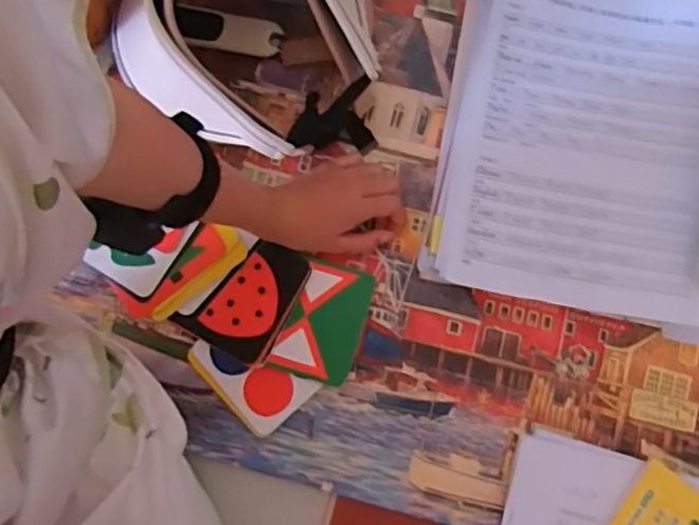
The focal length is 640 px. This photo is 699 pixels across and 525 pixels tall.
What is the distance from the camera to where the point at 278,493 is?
53.0 centimetres

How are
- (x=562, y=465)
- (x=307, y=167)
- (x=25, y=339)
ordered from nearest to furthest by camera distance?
(x=25, y=339), (x=562, y=465), (x=307, y=167)

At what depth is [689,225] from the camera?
0.508 metres

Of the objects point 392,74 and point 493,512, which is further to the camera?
point 392,74

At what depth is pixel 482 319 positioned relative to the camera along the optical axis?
542 millimetres

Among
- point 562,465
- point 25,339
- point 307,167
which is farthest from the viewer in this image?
point 307,167

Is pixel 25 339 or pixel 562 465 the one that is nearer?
pixel 25 339

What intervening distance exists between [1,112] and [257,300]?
30.6cm

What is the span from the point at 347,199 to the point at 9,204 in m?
0.290

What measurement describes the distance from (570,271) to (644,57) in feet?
0.681

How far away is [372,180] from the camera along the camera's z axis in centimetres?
53.7

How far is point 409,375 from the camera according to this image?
538mm

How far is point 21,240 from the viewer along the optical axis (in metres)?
0.293

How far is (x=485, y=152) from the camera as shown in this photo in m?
0.538

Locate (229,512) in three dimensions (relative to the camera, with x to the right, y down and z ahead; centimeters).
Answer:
(-9.5, 20.1, 52.9)

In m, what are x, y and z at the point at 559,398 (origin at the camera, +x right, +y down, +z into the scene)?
(0.176, 0.113, 0.525)

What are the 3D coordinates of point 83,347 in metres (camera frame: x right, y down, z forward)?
(-0.174, 0.056, 0.436)

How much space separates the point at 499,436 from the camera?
524 millimetres

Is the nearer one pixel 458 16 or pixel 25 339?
pixel 25 339

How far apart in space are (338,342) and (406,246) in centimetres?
10.1

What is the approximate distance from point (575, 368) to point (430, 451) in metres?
0.140

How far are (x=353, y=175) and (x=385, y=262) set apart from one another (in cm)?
8.0

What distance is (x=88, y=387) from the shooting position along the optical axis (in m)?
0.422
